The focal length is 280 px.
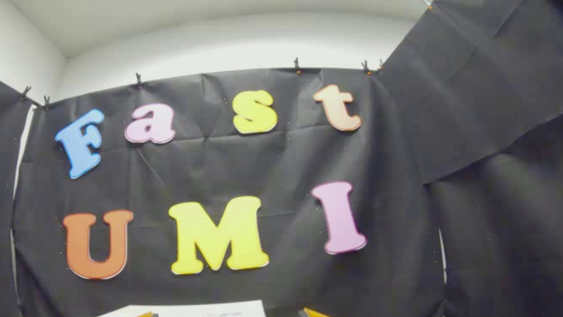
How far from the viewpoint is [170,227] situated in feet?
2.992

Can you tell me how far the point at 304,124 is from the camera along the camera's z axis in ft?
3.832

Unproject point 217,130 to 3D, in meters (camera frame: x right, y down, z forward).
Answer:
(-0.265, -0.139, 1.125)

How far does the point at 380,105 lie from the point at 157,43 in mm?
1465

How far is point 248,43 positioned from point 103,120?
3.543ft

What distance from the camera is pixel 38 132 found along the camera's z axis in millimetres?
887

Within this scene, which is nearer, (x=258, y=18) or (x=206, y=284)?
(x=206, y=284)

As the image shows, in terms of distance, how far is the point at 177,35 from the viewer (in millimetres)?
1664

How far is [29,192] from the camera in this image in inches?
29.90

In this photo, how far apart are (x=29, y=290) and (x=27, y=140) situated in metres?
0.770

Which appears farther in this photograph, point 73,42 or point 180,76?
point 73,42

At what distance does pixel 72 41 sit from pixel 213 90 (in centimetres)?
139.3

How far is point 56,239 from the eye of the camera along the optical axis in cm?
73.6

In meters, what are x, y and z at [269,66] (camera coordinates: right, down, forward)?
(-0.035, -0.543, 1.348)

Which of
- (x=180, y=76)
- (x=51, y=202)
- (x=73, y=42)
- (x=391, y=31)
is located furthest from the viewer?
(x=391, y=31)

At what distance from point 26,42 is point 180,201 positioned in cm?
171.3

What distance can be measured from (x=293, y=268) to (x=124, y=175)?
30.66 inches

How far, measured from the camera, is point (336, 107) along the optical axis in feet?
3.990

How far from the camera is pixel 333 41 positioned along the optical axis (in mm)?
1786

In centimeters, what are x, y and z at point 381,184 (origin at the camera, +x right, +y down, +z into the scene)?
(41.6, 10.5, 106.8)

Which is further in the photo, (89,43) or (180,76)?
(89,43)

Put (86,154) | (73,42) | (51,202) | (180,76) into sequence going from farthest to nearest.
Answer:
(73,42) → (180,76) → (86,154) → (51,202)

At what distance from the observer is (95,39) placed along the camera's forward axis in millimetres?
1542
